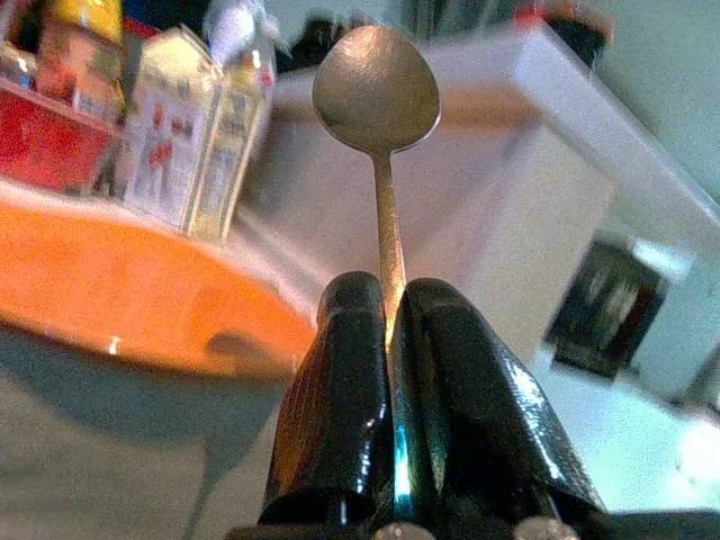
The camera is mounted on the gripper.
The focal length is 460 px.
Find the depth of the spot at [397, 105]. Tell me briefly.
Around 133 mm.
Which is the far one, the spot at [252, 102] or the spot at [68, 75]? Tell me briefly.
The spot at [252, 102] lies farther out.
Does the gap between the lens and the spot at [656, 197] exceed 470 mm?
no
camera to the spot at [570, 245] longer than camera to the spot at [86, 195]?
no
